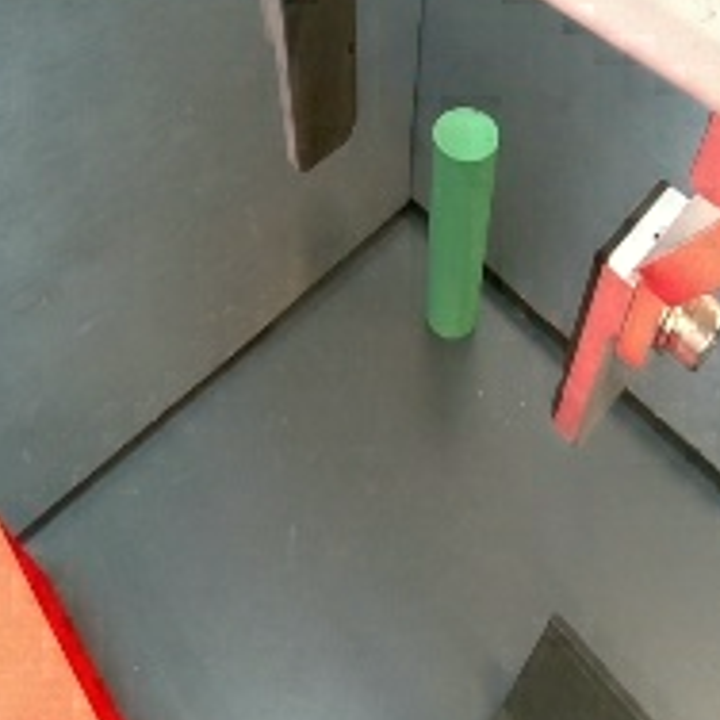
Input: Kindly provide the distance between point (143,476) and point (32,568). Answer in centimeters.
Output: Looks like 6.5 centimeters.
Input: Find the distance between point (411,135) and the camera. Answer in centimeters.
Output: Its depth is about 41.3 centimeters.
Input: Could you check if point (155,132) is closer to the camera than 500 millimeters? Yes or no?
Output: Yes
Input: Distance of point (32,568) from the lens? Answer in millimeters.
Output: About 277 millimeters.
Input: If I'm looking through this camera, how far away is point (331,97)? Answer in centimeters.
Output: I'd say 13.7 centimeters.
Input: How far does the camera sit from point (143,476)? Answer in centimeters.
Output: It's about 32.8 centimeters away.
